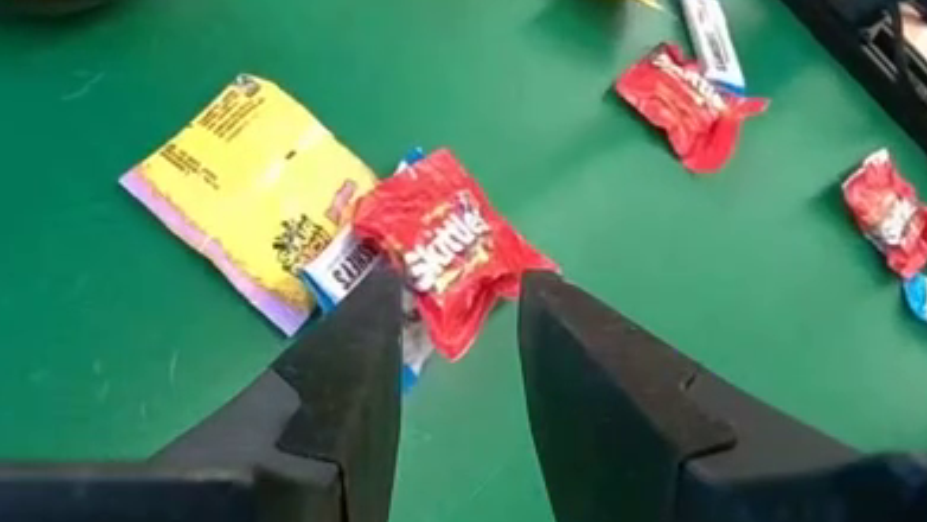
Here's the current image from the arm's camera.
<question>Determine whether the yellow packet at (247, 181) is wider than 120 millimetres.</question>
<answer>No.</answer>
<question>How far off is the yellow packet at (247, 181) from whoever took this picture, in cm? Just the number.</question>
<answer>28.9</answer>
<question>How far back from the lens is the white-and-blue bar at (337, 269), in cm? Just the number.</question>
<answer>28.2</answer>
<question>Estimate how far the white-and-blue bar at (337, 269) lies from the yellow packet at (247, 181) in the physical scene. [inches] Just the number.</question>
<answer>1.9</answer>
